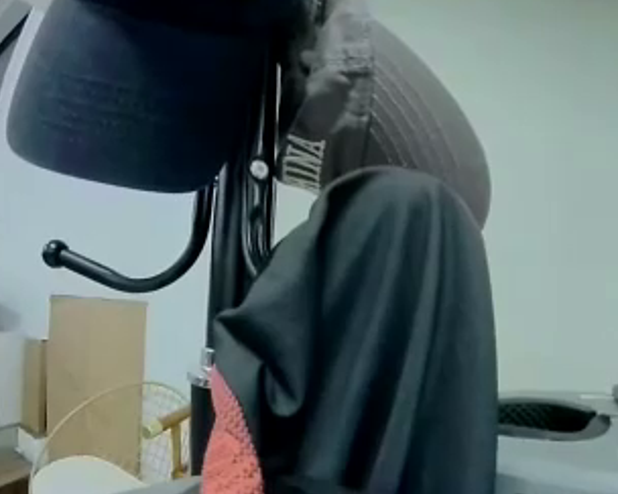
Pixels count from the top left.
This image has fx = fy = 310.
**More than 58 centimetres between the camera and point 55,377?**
Yes.

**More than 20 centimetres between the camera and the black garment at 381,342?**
No.

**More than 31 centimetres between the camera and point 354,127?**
No.

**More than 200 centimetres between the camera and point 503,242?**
No.

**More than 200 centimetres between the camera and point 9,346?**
No.

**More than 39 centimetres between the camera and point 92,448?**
Yes.

